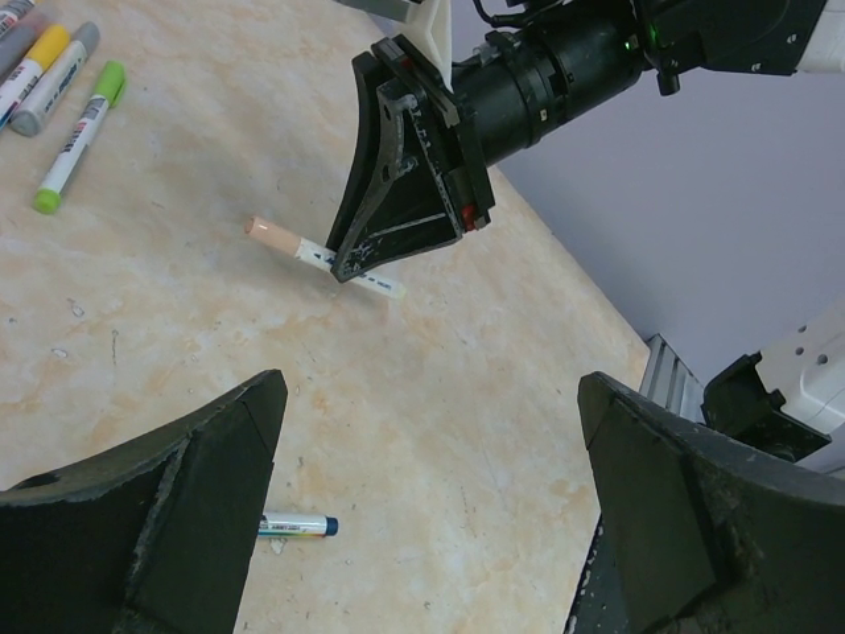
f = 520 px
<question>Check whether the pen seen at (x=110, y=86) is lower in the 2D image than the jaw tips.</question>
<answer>No</answer>
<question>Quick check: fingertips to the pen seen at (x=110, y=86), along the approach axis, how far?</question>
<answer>23.5 centimetres</answer>
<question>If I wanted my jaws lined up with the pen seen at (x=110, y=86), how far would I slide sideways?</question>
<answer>Left by 20.4 centimetres</answer>
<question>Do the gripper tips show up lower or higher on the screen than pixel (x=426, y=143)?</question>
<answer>Lower</answer>
